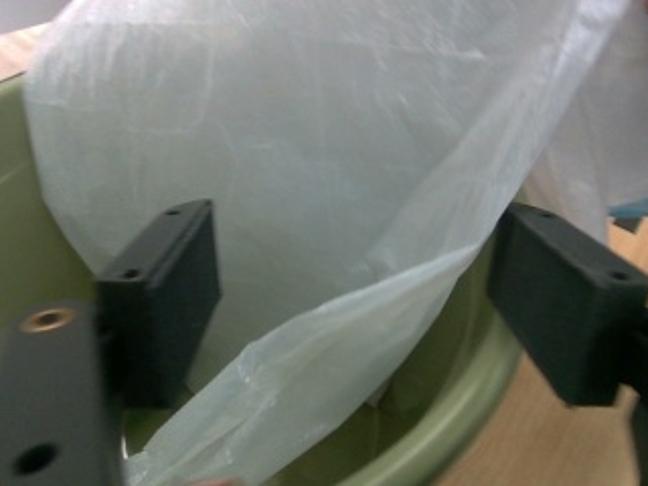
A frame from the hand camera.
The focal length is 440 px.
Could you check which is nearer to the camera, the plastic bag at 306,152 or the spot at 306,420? spot at 306,420
